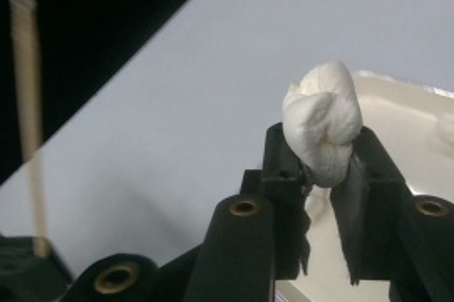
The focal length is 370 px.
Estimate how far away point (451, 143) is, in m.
0.210
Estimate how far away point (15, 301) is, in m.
0.144
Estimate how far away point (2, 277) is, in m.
0.139
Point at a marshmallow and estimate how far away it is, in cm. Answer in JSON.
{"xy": [322, 119], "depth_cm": 9.0}
